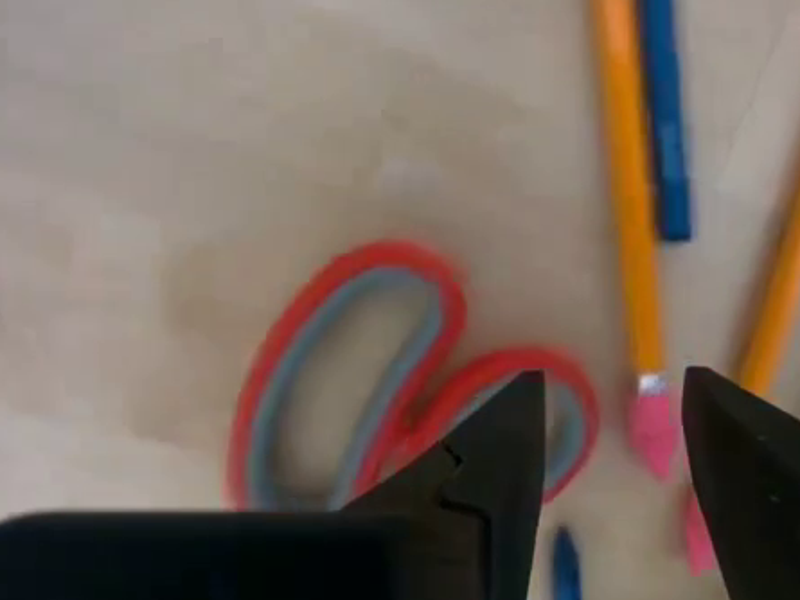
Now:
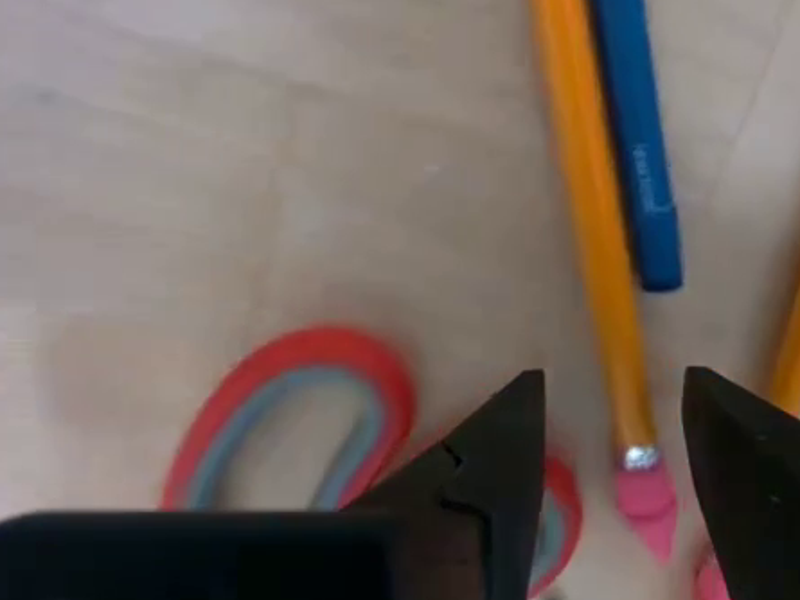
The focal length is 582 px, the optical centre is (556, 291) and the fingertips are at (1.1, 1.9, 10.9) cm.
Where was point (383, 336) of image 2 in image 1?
[447, 253]
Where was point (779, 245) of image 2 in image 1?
[765, 217]
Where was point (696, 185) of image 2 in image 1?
[706, 168]
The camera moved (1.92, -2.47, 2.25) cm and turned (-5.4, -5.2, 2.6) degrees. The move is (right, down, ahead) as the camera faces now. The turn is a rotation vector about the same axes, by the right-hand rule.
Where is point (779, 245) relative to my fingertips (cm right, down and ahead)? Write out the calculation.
In image 1: (765, 217)
Lens distortion: small
Without the rotation = (765, 217) rotated by (5.4, 5.2, -2.6) degrees = (826, 145)
Shift in y = 145 - 245 = -100 px
Pixels from centre = 145 - 291 = -146 px
Depth = (focal length * move down - pixels from centre * move ahead) / shift = (582 * (-2.47) - (-146) * 2.25) / (-100) = (-1437.54 - (-328.5)) / (-100) = -1109.04 / (-100) = 11.1 cm
Right of the camera = (x - centre x) * depth / focal length = (779 - 556) * 11.1 / 582 = 4.3 cm
Down from the camera = (y - centre y) * depth / focal length = (245 - 291) * 11.1 / 582 = -0.9 cm
Offset = (right, down, depth) - fingertips = (4.3, -0.9, 11.1) - (1.1, 1.9, 10.9) = (3.2, -2.8, 0.2) cm
Between the fingers? no
